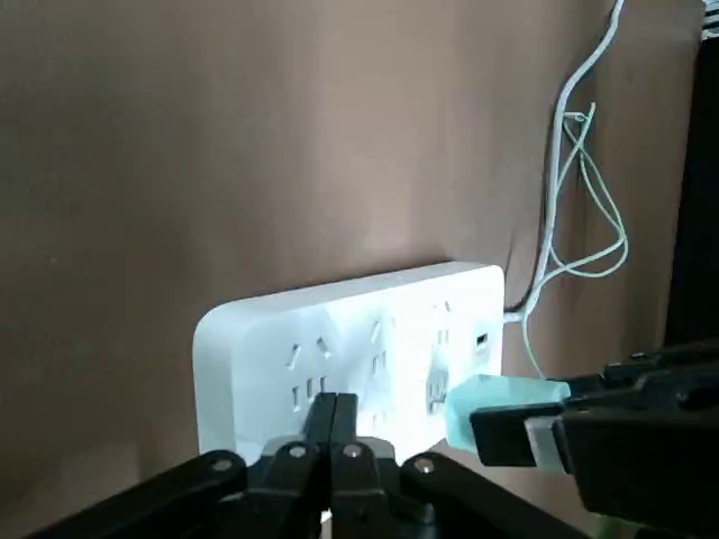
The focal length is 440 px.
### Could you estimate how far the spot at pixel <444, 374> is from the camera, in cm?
approx. 21.7 cm

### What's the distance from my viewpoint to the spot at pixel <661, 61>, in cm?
approx. 68.2 cm

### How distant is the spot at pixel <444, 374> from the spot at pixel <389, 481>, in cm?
approx. 11.9 cm

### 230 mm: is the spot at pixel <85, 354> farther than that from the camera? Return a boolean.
false

